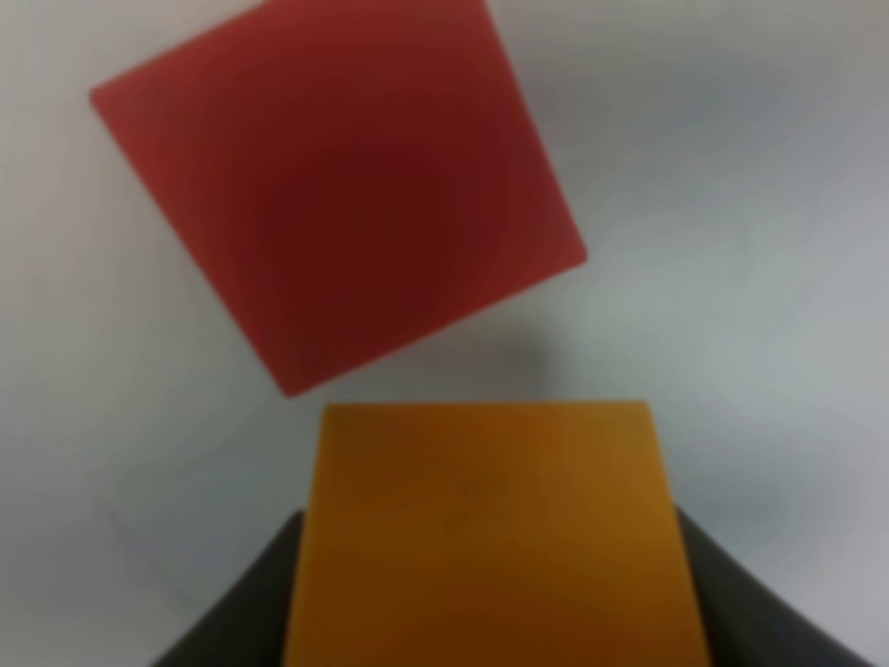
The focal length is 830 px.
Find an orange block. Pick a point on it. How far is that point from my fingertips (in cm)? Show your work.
Where the fingertips would meet: pixel (474, 554), depth ~ 12.0 cm
Orange block: pixel (486, 535), depth ~ 9.6 cm
Ahead = object depth - fingertip depth = 9.6 - 12.0 = -2.4 cm
Right of the fingertips ~ 0.1 cm
Down from the fingertips ~ -0.8 cm
Total distance = sqrt(ahead**2 + right**2 + down**2) = sqrt((-2.4)**2 + 0.1**2 + (-0.8)**2) = 2.5 cm
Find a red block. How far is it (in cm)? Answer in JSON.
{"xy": [341, 156], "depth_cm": 9.7}
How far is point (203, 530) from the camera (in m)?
0.155
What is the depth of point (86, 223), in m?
0.127
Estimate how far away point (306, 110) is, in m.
0.094
